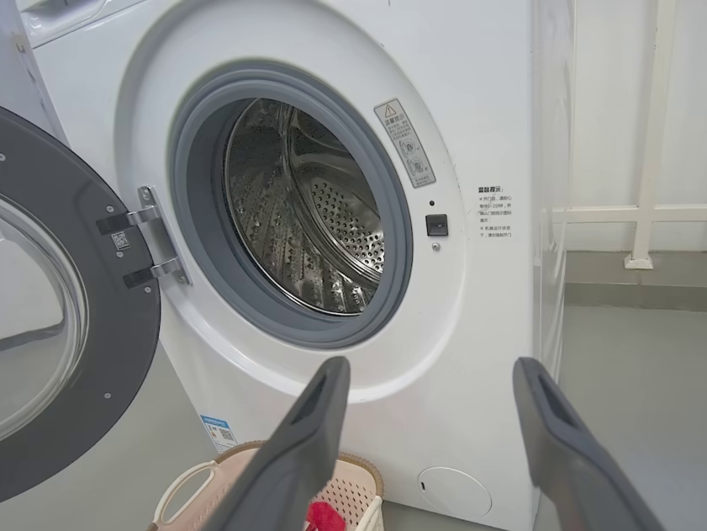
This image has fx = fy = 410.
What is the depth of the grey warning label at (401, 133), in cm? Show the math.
Physical size: about 8.0 cm
Opposite edges: (386, 103), (427, 185)
Apparent size = sqrt((427 - 386)^2 + (185 - 103)^2) = 92 px
Depth = focal length * physical size / apparent size = 410 * 8.0 / 92 = 35.7 cm
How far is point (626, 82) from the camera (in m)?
0.91
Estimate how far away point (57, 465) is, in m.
0.49
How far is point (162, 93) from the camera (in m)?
0.45
